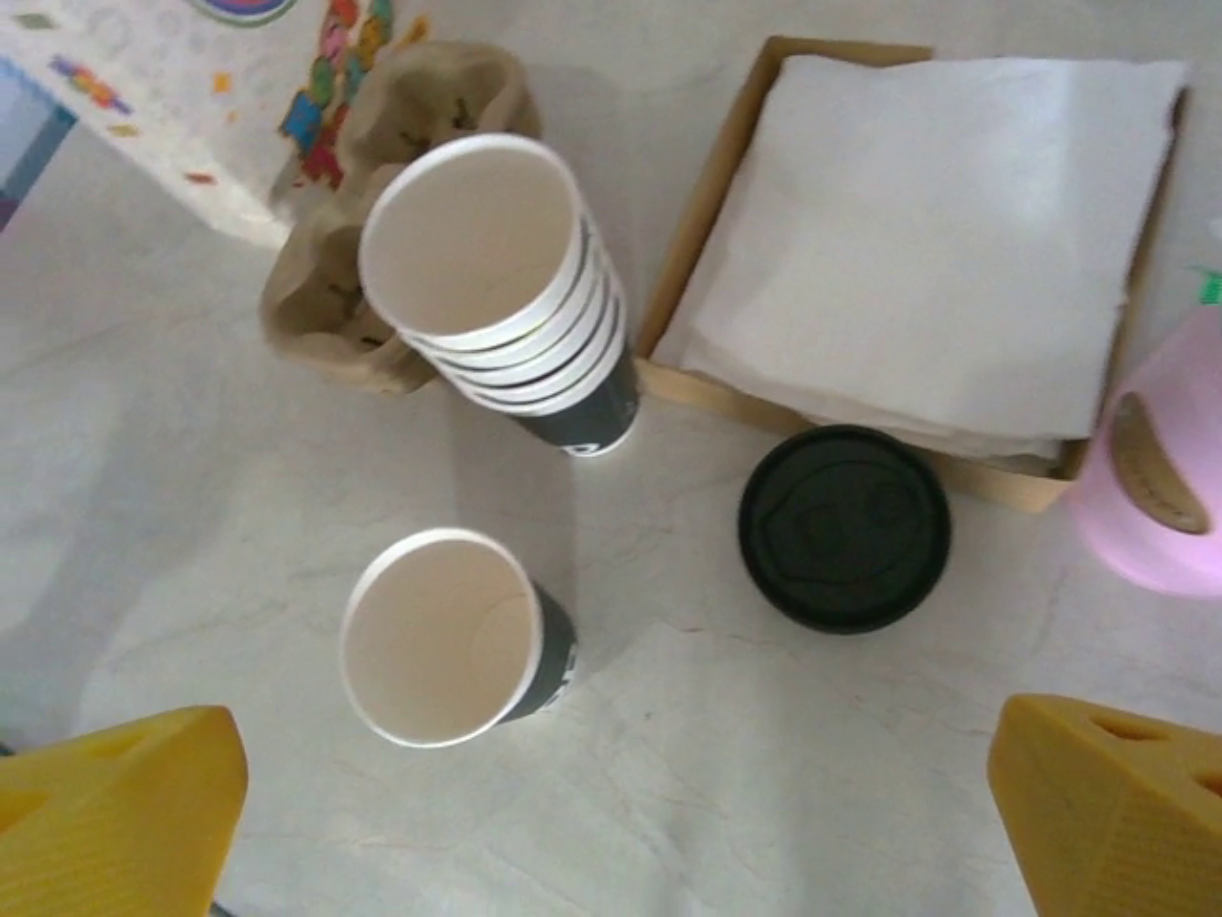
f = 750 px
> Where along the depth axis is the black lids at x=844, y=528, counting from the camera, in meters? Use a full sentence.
The camera is separated from the black lids at x=844, y=528 by 0.309 m.
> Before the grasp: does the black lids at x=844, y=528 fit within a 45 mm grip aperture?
no
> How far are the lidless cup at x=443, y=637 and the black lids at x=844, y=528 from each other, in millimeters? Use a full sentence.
The actual distance between the lidless cup at x=443, y=637 and the black lids at x=844, y=528 is close to 206 mm.
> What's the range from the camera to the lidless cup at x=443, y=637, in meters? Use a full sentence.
The lidless cup at x=443, y=637 is at a depth of 0.385 m.
